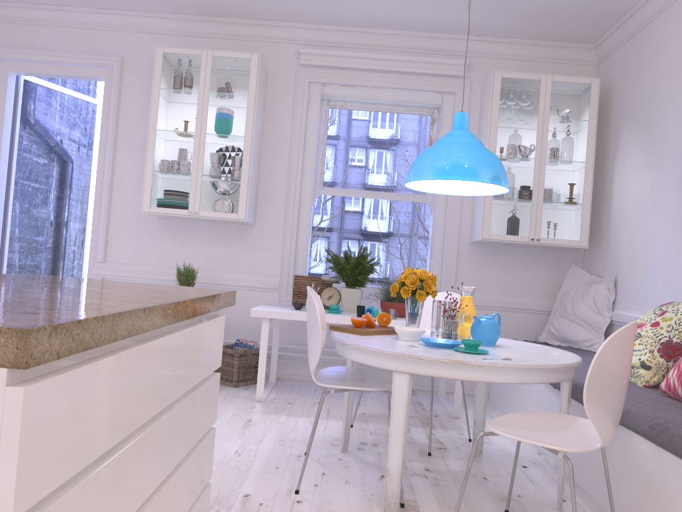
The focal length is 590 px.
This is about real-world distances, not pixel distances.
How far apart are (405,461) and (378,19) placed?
3.39m

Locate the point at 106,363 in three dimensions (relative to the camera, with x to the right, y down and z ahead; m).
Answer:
(-0.35, 0.16, 0.87)

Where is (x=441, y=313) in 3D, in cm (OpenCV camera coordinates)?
(51, 29, 301)

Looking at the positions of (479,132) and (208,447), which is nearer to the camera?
(208,447)

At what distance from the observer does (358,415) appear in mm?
3818

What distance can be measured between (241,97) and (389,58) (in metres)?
1.25

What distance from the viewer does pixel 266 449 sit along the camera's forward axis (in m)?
2.96

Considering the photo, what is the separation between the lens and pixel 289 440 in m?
3.15

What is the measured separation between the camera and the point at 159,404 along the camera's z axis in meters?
1.14

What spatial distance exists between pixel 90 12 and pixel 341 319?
340 centimetres

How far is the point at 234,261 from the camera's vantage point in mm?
4933

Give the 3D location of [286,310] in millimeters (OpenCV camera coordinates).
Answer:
(-371, 371, 4036)

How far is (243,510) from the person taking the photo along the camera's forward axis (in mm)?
2222

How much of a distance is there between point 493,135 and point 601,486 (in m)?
2.74

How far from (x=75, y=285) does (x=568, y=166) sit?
13.0 ft

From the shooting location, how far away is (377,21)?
15.6 ft

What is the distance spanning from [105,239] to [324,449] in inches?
114

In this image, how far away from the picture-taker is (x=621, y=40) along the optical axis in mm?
4447

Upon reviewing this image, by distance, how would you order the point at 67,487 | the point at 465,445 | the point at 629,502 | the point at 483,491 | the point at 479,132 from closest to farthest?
1. the point at 67,487
2. the point at 629,502
3. the point at 483,491
4. the point at 465,445
5. the point at 479,132

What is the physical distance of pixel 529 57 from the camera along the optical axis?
194 inches

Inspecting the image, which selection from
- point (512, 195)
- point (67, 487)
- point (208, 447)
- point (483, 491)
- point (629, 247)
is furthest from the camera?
point (512, 195)

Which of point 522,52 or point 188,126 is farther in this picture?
point 522,52

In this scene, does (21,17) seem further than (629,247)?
Yes
